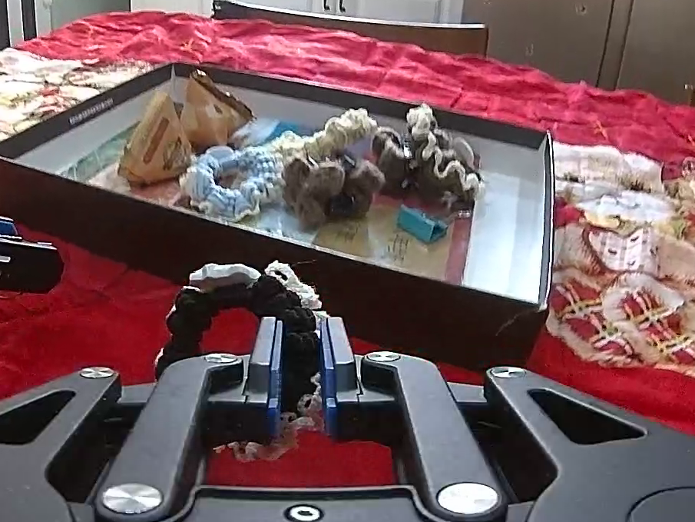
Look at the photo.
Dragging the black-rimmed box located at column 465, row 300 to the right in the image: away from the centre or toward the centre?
away from the centre
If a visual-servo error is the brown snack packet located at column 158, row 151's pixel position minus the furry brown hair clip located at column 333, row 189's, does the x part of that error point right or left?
left
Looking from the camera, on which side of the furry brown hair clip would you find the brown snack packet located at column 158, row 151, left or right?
left
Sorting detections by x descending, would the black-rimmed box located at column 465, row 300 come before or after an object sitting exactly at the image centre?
before
